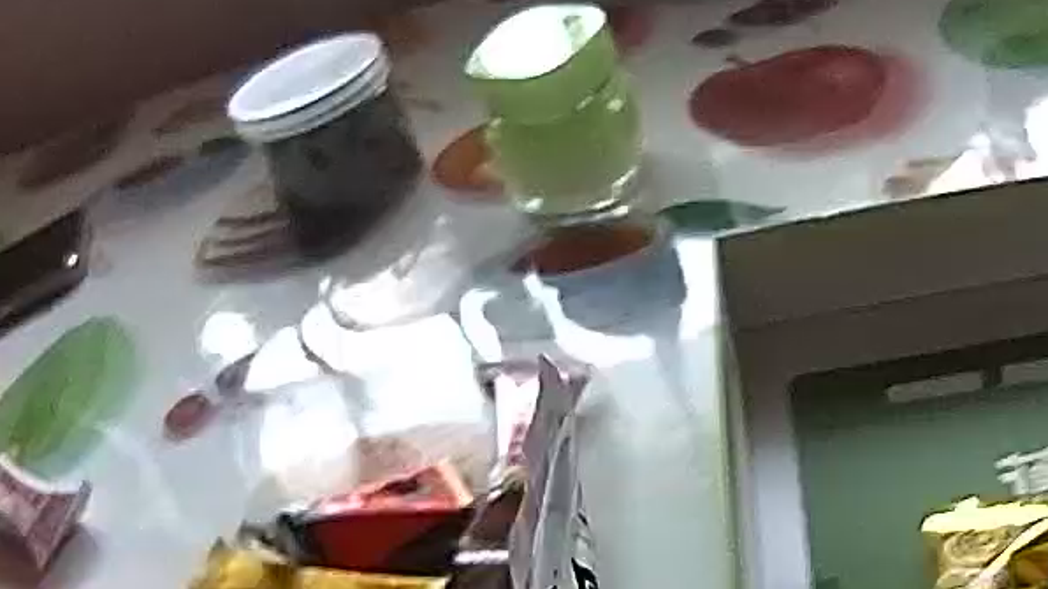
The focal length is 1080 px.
[INFO] the green jar width estimate (centimeters): 5.5
[INFO] estimated depth of the green jar (centimeters): 36.0
